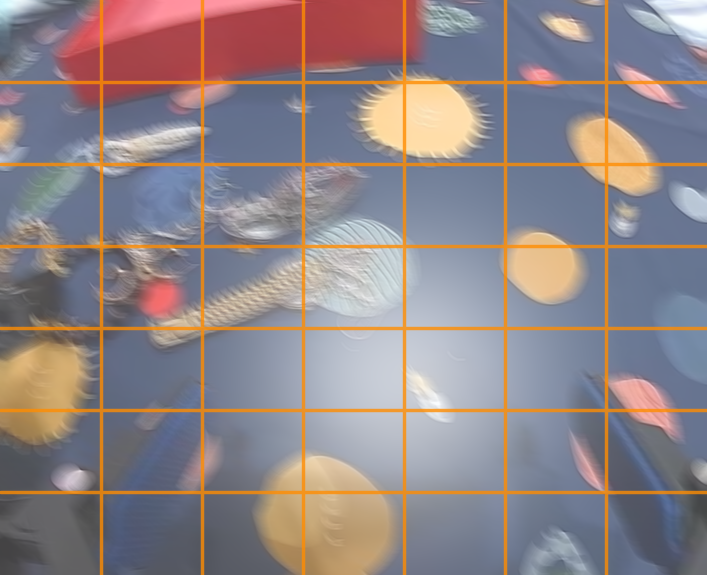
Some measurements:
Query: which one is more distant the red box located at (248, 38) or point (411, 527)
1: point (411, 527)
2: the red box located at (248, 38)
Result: 2
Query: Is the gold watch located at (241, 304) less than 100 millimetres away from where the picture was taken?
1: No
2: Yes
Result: 1
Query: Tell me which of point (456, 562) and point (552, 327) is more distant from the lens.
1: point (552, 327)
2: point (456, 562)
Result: 1
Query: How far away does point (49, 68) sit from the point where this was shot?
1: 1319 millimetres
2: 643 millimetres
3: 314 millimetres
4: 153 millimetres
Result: 3
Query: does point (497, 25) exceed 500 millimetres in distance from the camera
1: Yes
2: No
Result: 2
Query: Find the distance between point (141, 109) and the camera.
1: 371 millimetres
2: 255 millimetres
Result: 2
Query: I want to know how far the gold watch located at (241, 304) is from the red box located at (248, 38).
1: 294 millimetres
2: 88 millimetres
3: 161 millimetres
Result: 3
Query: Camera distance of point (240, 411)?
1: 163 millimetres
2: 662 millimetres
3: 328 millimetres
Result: 1
